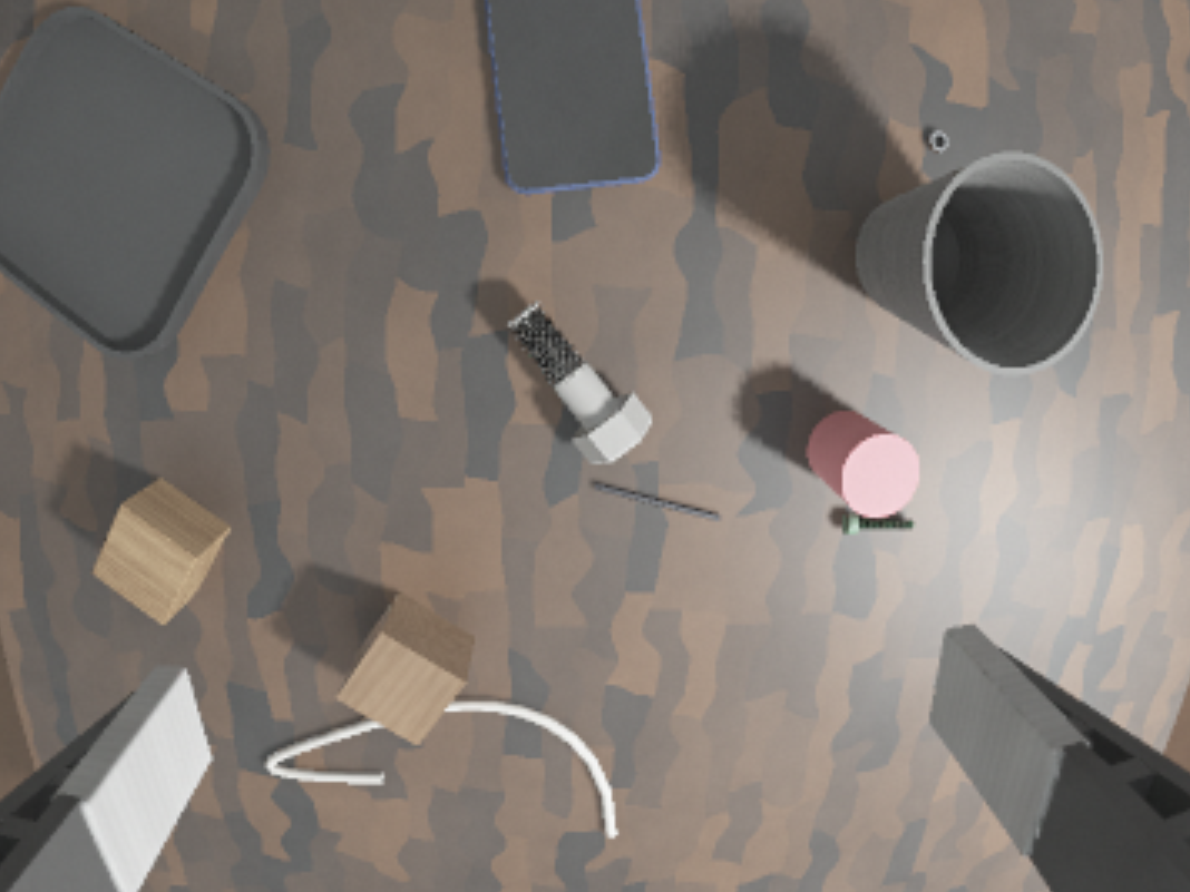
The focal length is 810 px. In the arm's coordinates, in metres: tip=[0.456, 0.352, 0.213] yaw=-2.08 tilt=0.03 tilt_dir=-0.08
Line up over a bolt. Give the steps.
Bolt: at (583, 389)
Where the gripper would land: (559, 384)
Error right in the picture ≈ 0.010 m
Error up in the picture ≈ -0.002 m
Picture right, in the arm's axes = (cos(yaw), sin(yaw)) = (cos(-2.08), sin(-2.08)) = (-0.487, -0.873)
Picture up, in the arm's axes = (-sin(yaw), cos(yaw)) = (0.873, -0.487)
Move = error right × picture right + error up × picture up = 0.010 × (-0.487, -0.873) + (-0.002) × (0.873, -0.487) = (-0.007, -0.008) m
Target = tip + move = (0.456, 0.352) + (-0.007, -0.008) = (0.449, 0.344) m
Distance to move = √((-0.007)² + (-0.008)²) = 0.011 m
Lined up before the move (within 0.02 m)? 0.011 < 0.02, so yes
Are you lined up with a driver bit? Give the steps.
Driver bit: at (656, 502)
Where the gripper would land: (559, 384)
Error right in the picture ≈ 0.045 m
Error up in the picture ≈ -0.066 m
Picture right, in the arm's axes = (cos(yaw), sin(yaw)) = (cos(-2.08), sin(-2.08)) = (-0.487, -0.873)
Picture up, in the arm's axes = (-sin(yaw), cos(yaw)) = (0.873, -0.487)
Move = error right × picture right + error up × picture up = 0.045 × (-0.487, -0.873) + (-0.066) × (0.873, -0.487) = (-0.080, -0.007) m
Target = tip + move = (0.456, 0.352) + (-0.080, -0.007) = (0.376, 0.345) m
Distance to move = √((-0.080)² + (-0.007)²) = 0.080 m
Lined up (within 0.02 m)? 0.080 ≥ 0.02, so no
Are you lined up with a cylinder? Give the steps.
Cylinder: at (864, 462)
Where the gripper would land: (559, 384)
Error right in the picture ≈ 0.133 m
Error up in the picture ≈ -0.038 m
Picture right, in the arm's axes = (cos(yaw), sin(yaw)) = (cos(-2.08), sin(-2.08)) = (-0.487, -0.873)
Picture up, in the arm's axes = (-sin(yaw), cos(yaw)) = (0.873, -0.487)
Move = error right × picture right + error up × picture up = 0.133 × (-0.487, -0.873) + (-0.038) × (0.873, -0.487) = (-0.098, -0.098) m
Target = tip + move = (0.456, 0.352) + (-0.098, -0.098) = (0.358, 0.254) m
Distance to move = √((-0.098)² + (-0.098)²) = 0.139 m
Lined up (within 0.02 m)? 0.139 ≥ 0.02, so no
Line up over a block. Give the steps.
Block: at (409, 669)
Where the gripper would land: (559, 384)
Error right in the picture ≈ -0.078 m
Error up in the picture ≈ -0.129 m
Picture right, in the arm's axes = (cos(yaw), sin(yaw)) = (cos(-2.08), sin(-2.08)) = (-0.487, -0.873)
Picture up, in the arm's axes = (-sin(yaw), cos(yaw)) = (0.873, -0.487)
Move = error right × picture right + error up × picture up = -0.078 × (-0.487, -0.873) + (-0.129) × (0.873, -0.487) = (-0.075, 0.131) m
Target = tip + move = (0.456, 0.352) + (-0.075, 0.131) = (0.381, 0.483) m
Distance to move = √((-0.075)² + 0.131²) = 0.151 m
Lined up before the move (within 0.02 m)? 0.151 ≥ 0.02, so no
